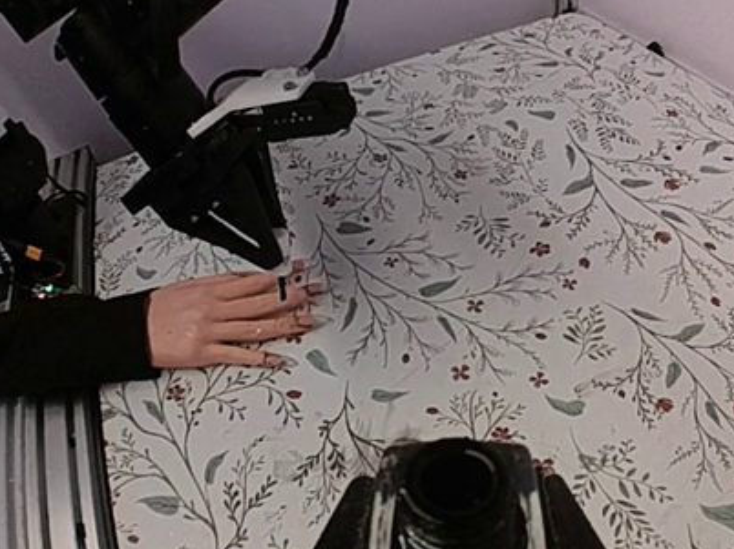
**Relative to the gripper, is the floral table cover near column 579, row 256 on the left? Write 1 for yes and 0 for no.**
0

**How far away along the pointing direction is the floral table cover from the gripper fingertips? Report lengths in mm.**
363 mm.

